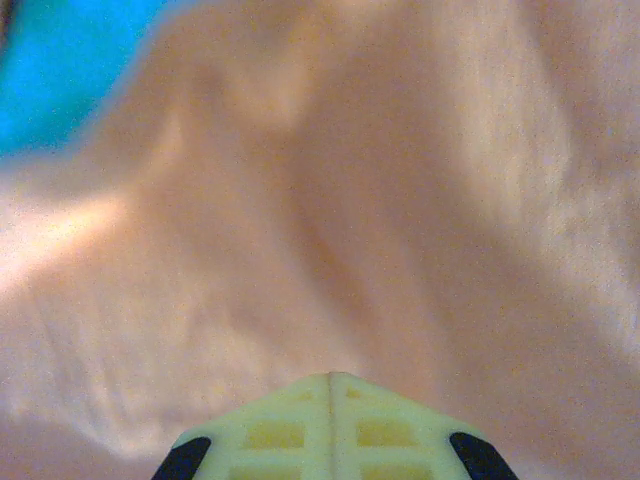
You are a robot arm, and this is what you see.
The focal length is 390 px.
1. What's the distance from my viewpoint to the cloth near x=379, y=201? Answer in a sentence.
Its depth is about 6 inches.
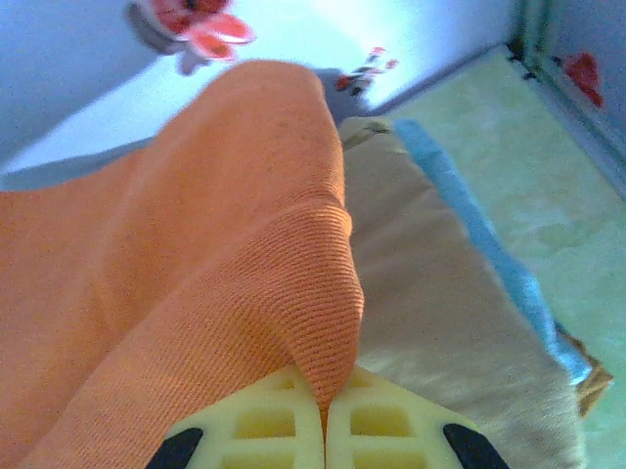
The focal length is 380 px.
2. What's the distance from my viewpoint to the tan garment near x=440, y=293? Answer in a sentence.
Its depth is about 9 inches.
